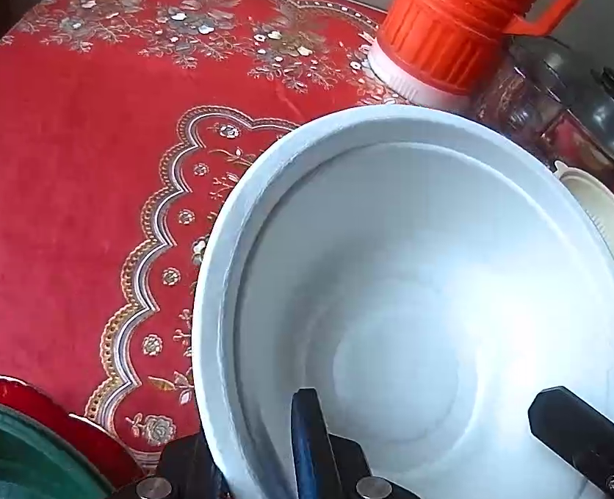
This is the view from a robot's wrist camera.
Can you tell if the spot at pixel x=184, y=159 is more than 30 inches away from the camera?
No
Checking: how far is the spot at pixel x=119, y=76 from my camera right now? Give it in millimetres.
342 millimetres
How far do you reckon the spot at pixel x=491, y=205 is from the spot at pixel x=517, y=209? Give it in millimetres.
10 millimetres
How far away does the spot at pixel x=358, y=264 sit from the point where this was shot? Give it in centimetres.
15.3 centimetres
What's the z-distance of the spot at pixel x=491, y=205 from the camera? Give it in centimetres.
15.8 centimetres
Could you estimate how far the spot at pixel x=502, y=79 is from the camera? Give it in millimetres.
373 millimetres
